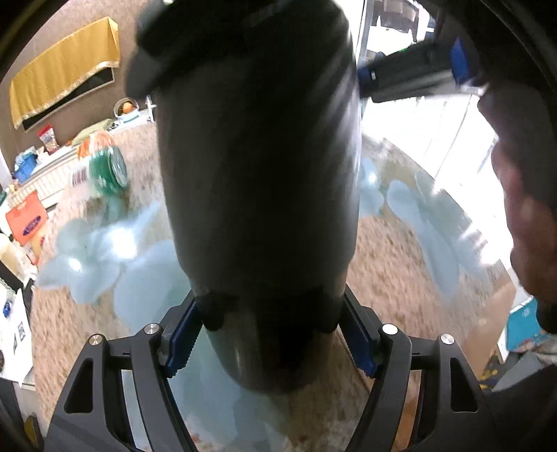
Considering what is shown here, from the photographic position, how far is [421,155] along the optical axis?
0.674m

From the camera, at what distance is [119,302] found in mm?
149

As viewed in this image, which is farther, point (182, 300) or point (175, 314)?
point (182, 300)

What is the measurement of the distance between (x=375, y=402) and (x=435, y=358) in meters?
0.036

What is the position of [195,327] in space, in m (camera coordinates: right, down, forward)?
(-0.039, 0.047, 0.093)

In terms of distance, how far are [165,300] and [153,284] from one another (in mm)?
20

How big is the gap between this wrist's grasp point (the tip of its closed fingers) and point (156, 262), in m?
0.120

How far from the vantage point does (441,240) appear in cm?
22.0

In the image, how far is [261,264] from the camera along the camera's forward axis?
6.8 cm

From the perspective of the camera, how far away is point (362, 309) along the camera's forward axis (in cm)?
9.0

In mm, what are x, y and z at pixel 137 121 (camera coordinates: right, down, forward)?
(-983, -803, 1157)

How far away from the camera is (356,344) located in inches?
3.18

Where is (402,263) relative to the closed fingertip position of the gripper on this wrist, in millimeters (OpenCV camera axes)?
(136, -3, 64)

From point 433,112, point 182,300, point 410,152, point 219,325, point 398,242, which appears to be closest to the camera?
point 219,325

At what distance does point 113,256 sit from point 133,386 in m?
0.132

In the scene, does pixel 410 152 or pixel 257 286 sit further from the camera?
pixel 410 152

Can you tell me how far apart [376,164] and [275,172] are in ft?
1.059

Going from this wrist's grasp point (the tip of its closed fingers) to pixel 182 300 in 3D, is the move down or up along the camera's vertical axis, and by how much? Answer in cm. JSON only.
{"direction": "down", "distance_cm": 2.1}

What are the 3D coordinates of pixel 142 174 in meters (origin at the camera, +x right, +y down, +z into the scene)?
(-0.191, -0.085, 0.262)

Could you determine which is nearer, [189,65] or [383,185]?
[189,65]

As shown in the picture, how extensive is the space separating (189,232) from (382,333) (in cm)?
8.4

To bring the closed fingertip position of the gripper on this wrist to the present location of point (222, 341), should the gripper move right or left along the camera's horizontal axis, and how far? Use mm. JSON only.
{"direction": "left", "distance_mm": 24}

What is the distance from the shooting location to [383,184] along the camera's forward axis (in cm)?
27.9

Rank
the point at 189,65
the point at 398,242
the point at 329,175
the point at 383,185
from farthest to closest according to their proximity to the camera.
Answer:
1. the point at 383,185
2. the point at 398,242
3. the point at 329,175
4. the point at 189,65

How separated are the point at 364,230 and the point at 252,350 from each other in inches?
7.13

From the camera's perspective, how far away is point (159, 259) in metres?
0.181

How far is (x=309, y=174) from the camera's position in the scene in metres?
0.057
